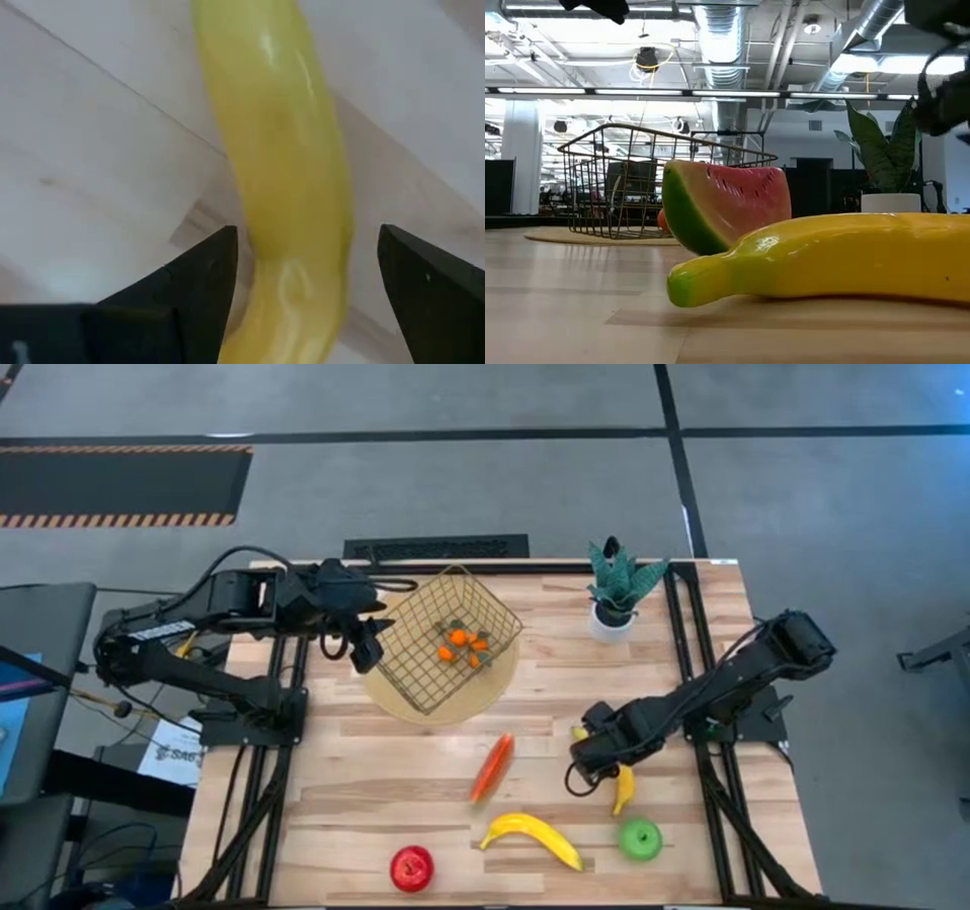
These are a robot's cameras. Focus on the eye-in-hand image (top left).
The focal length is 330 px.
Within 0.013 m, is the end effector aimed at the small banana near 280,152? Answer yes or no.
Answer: No
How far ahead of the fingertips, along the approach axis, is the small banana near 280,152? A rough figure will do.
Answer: Approximately 1 cm.
